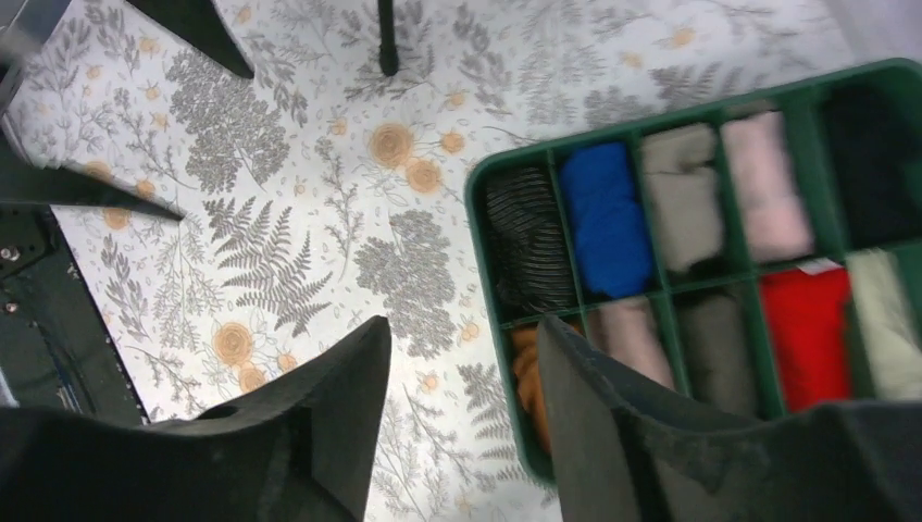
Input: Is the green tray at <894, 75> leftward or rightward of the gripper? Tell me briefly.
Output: Going by the photo, right.
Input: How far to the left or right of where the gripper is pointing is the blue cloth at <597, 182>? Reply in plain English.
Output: 0.094 m to the right to line up with the blue cloth at <597, 182>.
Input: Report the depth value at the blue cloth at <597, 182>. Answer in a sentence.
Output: That's 0.333 m.
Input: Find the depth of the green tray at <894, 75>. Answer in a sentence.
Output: It's roughly 0.305 m from the lens.
